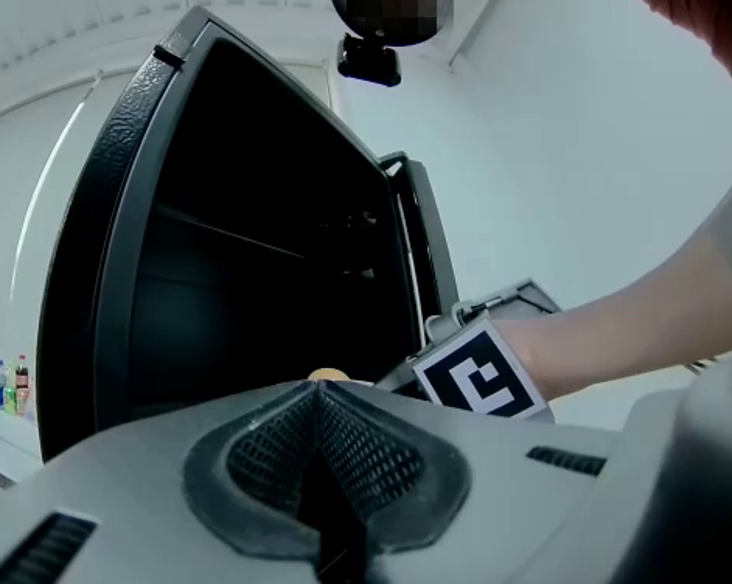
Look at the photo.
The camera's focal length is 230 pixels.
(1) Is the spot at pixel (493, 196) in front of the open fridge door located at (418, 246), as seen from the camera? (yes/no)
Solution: No.
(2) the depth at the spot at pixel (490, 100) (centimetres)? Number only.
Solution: 139.1
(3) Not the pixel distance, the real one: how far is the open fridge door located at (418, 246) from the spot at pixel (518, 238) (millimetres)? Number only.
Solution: 1119
